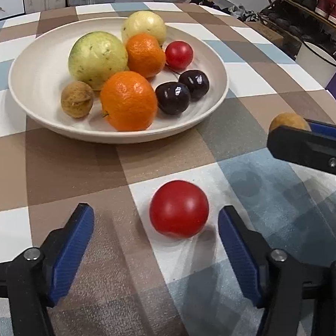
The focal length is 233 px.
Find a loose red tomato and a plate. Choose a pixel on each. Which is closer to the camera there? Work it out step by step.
Loose red tomato: pixel (179, 209), depth ≈ 12.8 cm
Plate: pixel (30, 76), depth ≈ 21.4 cm
Compare the depths: 12.8 < 21.4
Closer to the camera: loose red tomato
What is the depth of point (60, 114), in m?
0.20
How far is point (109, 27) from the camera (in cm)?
29.2
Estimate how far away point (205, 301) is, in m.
0.12
